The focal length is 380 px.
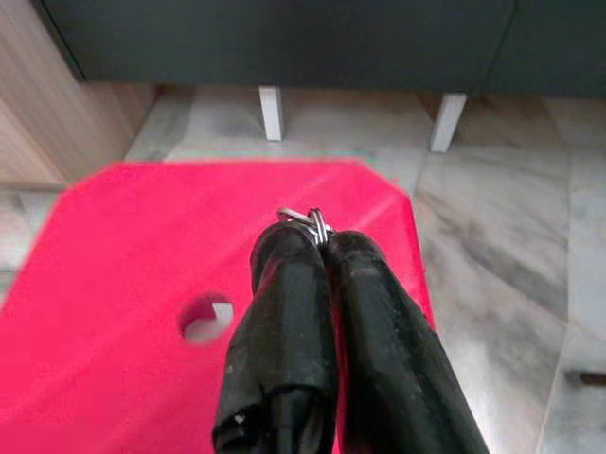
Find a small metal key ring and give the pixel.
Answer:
(311, 221)

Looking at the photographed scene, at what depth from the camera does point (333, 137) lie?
0.954 metres

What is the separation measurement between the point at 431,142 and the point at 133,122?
2.431 ft

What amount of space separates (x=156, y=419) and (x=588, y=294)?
0.787 m

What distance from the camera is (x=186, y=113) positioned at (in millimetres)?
1038

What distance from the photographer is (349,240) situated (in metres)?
0.088

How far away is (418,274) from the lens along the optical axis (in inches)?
9.37

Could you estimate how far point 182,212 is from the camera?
268 mm

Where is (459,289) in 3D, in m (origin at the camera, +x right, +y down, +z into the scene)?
(0.293, 0.123, 0.709)

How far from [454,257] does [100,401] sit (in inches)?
27.12

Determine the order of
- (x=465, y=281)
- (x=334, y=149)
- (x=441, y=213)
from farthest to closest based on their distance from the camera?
1. (x=334, y=149)
2. (x=441, y=213)
3. (x=465, y=281)

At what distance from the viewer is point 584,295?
2.283 ft

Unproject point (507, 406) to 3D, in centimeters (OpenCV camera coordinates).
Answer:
(32.2, 28.5, 59.4)

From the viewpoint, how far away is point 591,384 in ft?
1.886

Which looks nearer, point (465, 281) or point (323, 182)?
point (323, 182)

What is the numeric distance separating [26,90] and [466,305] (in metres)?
0.855

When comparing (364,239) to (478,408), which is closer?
(364,239)

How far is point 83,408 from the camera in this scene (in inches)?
7.48
